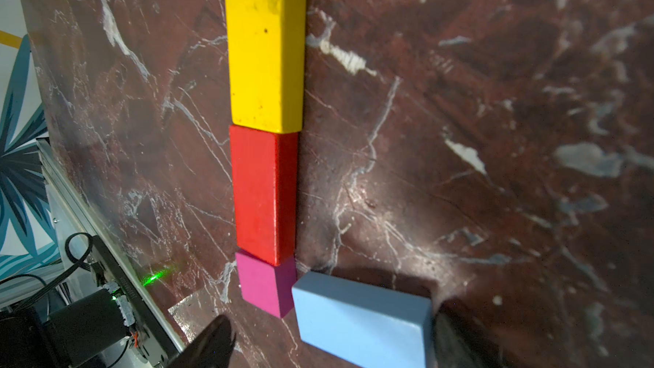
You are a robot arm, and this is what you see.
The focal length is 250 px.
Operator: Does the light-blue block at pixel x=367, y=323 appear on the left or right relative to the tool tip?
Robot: Right
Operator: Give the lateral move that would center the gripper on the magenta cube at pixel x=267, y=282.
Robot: Left 3.3 centimeters
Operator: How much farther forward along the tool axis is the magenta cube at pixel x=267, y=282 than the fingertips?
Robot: 2.9 centimeters
